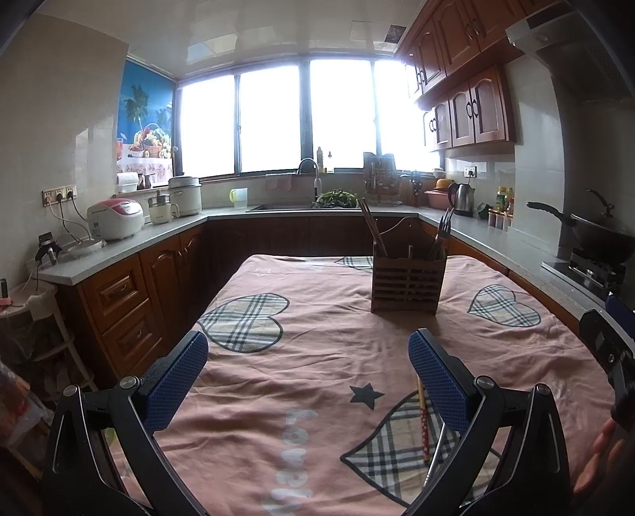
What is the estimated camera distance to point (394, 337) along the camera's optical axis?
39.1cm

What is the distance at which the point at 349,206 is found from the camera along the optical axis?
1.671m

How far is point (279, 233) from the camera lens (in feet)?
5.201

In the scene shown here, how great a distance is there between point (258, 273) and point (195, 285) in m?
0.979

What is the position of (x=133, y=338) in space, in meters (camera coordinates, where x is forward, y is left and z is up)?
(0.866, 0.777, -0.354)

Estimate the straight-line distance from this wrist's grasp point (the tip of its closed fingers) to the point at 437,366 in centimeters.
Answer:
7.3

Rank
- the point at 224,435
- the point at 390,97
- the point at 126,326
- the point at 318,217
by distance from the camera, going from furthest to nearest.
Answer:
the point at 390,97
the point at 318,217
the point at 126,326
the point at 224,435

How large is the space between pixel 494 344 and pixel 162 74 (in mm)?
2914

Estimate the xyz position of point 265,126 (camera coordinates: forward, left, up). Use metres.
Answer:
(2.071, 0.385, 1.278)

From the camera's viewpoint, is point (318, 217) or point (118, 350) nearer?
point (118, 350)

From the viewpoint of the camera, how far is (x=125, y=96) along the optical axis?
47.63 inches

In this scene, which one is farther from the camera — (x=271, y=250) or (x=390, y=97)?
(x=390, y=97)

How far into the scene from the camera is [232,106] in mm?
2001

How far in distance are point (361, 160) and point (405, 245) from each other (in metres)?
1.855

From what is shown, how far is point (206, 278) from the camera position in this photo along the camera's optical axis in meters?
1.610

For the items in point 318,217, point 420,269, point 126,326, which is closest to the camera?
point 420,269

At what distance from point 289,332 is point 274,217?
1219 millimetres

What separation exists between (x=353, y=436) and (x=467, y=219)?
4.975ft

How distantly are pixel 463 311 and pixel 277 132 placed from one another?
218.9 centimetres

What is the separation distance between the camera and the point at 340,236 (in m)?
1.560

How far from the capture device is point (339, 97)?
6.312ft

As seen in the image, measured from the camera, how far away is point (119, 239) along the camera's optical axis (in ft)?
3.308

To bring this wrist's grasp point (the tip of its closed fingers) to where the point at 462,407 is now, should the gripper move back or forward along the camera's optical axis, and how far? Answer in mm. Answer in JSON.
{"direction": "back", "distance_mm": 74}

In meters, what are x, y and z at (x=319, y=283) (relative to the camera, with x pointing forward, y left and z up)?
(0.609, -0.034, -0.058)

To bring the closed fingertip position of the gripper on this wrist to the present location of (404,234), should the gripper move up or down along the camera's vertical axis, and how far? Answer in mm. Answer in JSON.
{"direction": "up", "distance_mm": 88}

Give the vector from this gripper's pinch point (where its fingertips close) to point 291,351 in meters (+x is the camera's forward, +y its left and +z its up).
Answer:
(0.236, 0.021, -0.107)
